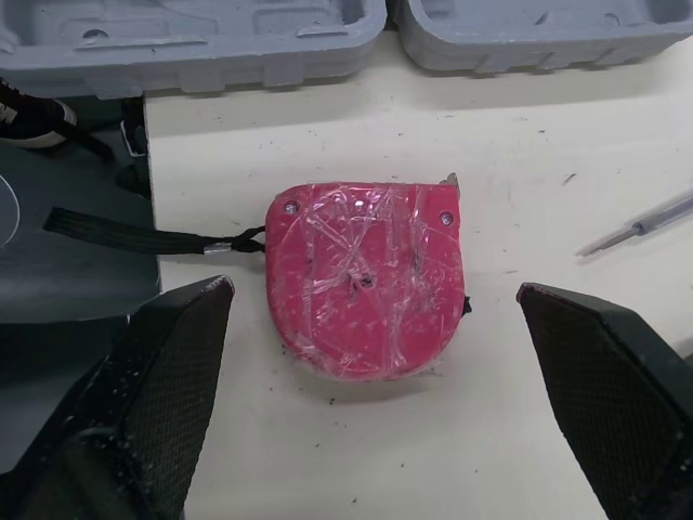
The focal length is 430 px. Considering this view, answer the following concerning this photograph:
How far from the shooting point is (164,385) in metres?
0.065

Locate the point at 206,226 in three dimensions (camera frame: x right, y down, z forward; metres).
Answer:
(-0.043, -0.012, 0.128)

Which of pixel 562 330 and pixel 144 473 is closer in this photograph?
pixel 144 473

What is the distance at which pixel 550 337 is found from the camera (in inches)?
3.50

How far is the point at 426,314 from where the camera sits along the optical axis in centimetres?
11.7

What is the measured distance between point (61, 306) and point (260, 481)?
18.4cm

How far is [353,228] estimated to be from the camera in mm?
118

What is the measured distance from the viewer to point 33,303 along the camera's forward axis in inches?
8.74

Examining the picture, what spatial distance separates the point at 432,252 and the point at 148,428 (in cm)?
8.4

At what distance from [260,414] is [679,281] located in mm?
154

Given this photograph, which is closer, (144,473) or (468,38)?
(144,473)

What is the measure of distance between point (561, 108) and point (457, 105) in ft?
0.138

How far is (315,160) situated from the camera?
0.138 metres

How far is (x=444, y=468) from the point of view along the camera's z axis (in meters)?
0.125

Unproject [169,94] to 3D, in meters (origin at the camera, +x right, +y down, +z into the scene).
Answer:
(-0.057, -0.055, 0.135)

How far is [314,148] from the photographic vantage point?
139mm

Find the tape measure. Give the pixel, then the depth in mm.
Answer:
(366, 278), 115 mm
